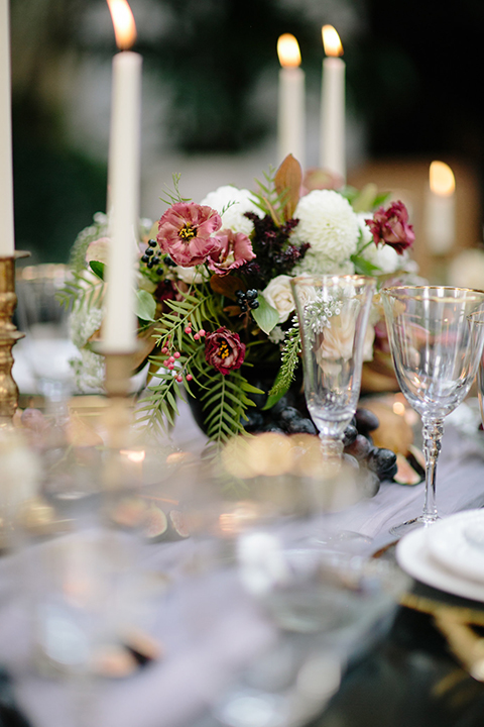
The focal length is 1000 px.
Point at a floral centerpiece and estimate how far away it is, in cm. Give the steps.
Position in the image: (233, 289)
Opposite edges: (79, 380), (402, 204)
Size in pixels = √((402 - 79)² + (380 - 204)²) = 368 px
Physical size ≈ 32.1 cm
Distance from the camera = focal length · physical size / size in pixels = 1000 · 32.1 / 368 = 87.2 cm
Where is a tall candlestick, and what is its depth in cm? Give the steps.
Position in the image: (332, 106)
Opposite edges: (330, 25), (342, 181)
Size in pixels = √((342 - 330)² + (181 - 25)²) = 156 px
Physical size ≈ 17.0 cm
Distance from the camera = focal length · physical size / size in pixels = 1000 · 17.0 / 156 = 109.0 cm
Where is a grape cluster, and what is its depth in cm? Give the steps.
Position in the image: (353, 437)
Opposite edges: (252, 397), (395, 465)
Size in pixels = √((395 - 252)² + (465 - 397)²) = 158 px
Physical size ≈ 13.5 cm
Distance from the camera = focal length · physical size / size in pixels = 1000 · 13.5 / 158 = 85.4 cm
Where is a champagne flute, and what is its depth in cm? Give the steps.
Position in the image: (333, 374)
Opposite edges: (331, 275), (337, 541)
Size in pixels = √((337 - 331)² + (541 - 275)²) = 266 px
Physical size ≈ 20.1 cm
Distance from the camera = focal length · physical size / size in pixels = 1000 · 20.1 / 266 = 75.6 cm
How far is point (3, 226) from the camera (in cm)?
81.3
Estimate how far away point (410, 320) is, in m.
0.755
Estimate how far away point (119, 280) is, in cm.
58.4
